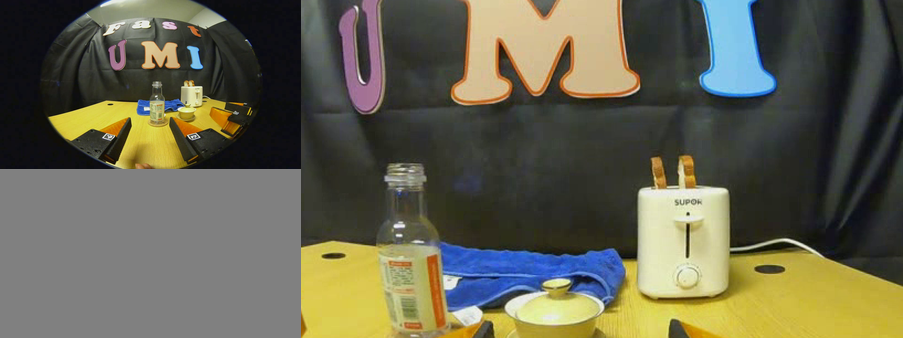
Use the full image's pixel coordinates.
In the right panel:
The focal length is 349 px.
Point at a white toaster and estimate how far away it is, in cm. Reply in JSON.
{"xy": [683, 239], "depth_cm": 44.1}
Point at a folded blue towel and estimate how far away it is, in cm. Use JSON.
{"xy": [532, 272], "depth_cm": 48.8}
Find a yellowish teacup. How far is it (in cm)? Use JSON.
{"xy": [555, 320], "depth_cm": 27.5}
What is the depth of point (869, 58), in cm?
58.1
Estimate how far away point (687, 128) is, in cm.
65.6
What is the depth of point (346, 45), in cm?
65.9
